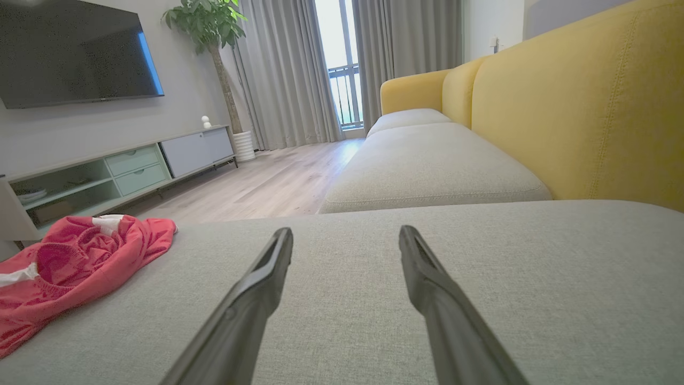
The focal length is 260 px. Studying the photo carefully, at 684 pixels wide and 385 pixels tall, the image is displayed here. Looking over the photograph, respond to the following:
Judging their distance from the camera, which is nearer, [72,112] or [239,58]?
[72,112]

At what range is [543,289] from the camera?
244 millimetres

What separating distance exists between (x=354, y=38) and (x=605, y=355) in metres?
4.033

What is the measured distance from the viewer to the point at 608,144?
0.469 m

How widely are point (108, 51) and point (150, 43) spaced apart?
0.563m

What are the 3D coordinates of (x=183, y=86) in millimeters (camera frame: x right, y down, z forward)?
(-1741, -1392, 2837)

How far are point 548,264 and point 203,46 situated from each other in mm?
3940

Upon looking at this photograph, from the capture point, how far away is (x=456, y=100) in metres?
1.778

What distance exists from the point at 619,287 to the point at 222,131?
3281 millimetres

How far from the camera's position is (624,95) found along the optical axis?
1.404 ft

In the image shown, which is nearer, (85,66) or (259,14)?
(85,66)

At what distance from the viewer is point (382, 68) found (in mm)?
3378

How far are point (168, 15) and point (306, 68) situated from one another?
64.49 inches

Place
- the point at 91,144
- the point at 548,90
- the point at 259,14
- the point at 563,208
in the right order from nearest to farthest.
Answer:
the point at 563,208
the point at 548,90
the point at 91,144
the point at 259,14

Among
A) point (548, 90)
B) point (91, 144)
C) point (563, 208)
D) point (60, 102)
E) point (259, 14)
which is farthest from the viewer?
point (259, 14)

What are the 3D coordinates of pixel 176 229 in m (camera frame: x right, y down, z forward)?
(-0.339, 0.033, 0.533)

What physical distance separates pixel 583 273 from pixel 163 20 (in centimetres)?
374.9

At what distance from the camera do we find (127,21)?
2176mm

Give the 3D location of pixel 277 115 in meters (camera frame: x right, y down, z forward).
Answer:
(-0.973, -1.470, 3.914)

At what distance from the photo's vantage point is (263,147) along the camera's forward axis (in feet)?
13.660

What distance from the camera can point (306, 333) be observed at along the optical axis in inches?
9.48

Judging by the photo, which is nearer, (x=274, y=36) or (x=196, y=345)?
(x=196, y=345)

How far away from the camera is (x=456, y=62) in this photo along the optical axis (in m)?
3.181
